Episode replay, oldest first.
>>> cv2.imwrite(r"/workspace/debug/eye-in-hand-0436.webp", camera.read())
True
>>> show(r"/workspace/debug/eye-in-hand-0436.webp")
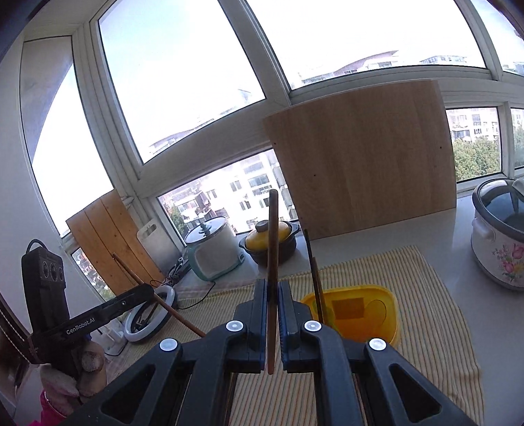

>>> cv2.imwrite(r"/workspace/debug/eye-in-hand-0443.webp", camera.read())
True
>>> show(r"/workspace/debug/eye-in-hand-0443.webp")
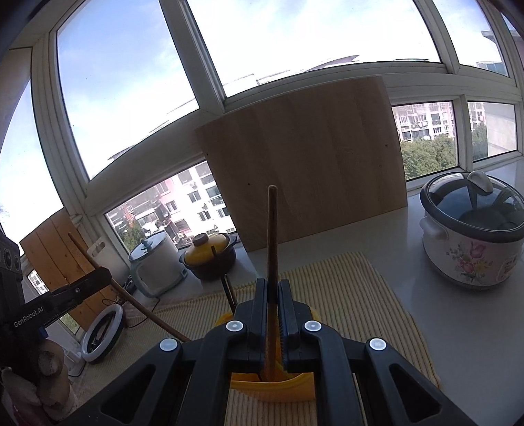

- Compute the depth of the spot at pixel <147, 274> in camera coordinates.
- Roughly 571 millimetres
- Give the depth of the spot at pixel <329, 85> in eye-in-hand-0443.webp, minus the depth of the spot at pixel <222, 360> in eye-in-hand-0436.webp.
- 413 millimetres
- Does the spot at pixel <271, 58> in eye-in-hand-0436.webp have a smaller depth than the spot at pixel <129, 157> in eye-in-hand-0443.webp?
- Yes
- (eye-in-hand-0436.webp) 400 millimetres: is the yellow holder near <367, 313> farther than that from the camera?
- No
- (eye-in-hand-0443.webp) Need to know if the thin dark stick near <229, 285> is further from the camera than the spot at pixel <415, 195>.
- No
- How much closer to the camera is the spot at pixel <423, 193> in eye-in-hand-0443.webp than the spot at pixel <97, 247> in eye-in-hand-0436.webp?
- 253 millimetres
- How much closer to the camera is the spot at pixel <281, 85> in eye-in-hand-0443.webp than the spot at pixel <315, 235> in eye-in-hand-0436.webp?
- 122 millimetres
